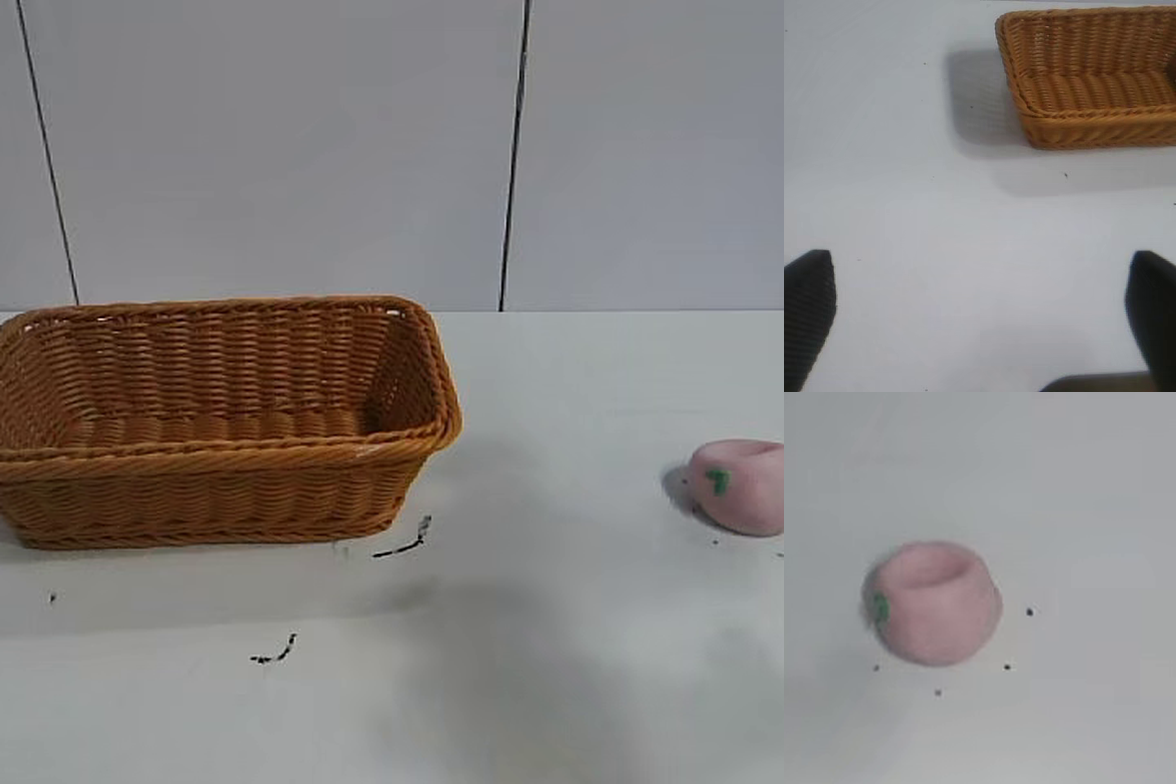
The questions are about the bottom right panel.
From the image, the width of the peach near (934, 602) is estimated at 6.4 cm.
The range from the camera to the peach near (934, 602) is 40.1 cm.
